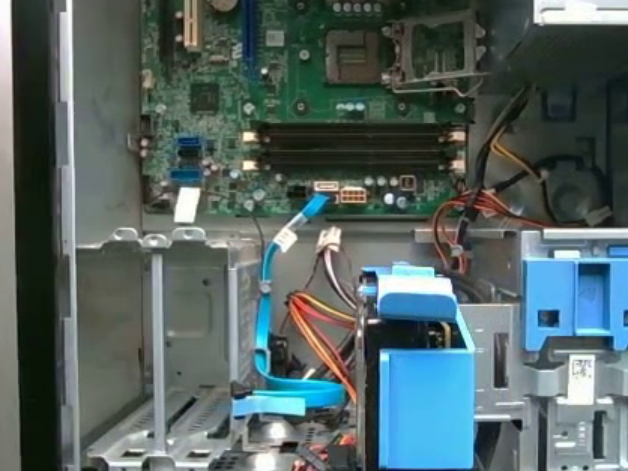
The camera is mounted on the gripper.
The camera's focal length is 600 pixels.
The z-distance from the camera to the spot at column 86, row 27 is 15 inches.
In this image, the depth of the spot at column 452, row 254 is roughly 16 inches.
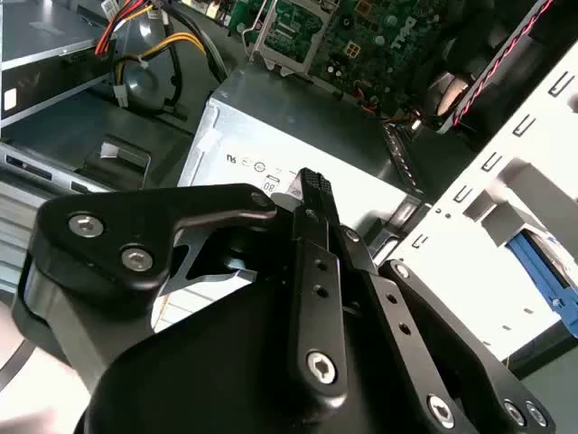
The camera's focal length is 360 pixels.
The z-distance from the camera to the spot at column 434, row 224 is 8 inches.
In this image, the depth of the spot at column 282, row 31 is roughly 11 inches.
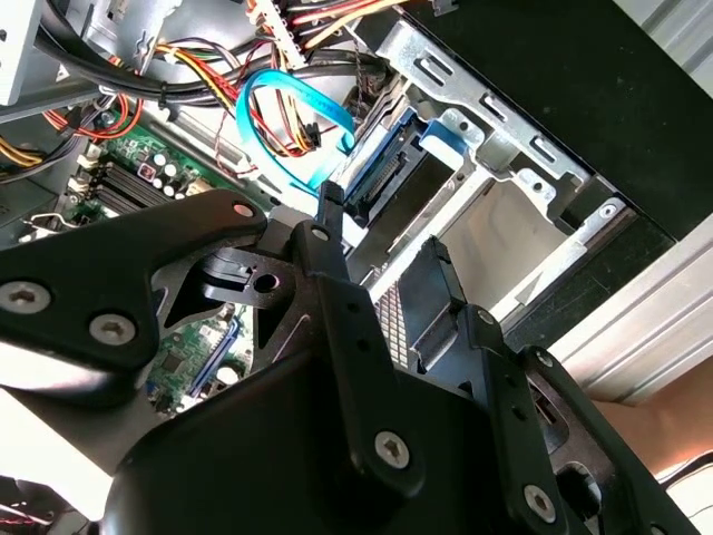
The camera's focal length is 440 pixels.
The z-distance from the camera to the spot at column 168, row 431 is 2 inches.
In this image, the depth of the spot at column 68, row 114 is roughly 10 inches.
